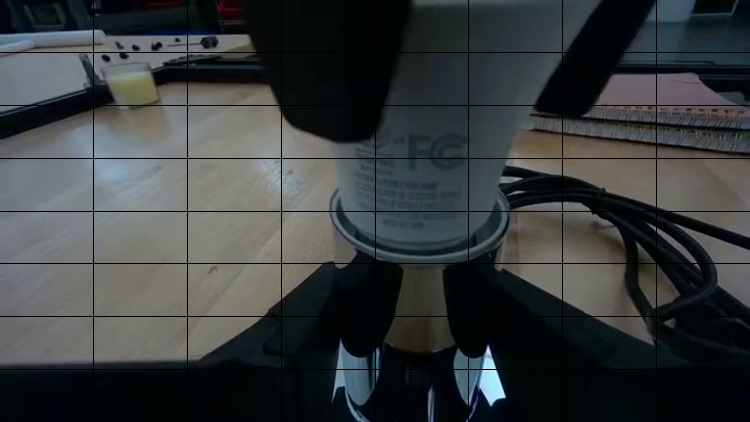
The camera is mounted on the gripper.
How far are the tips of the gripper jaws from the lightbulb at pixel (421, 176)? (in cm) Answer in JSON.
{"value_cm": 5.5}
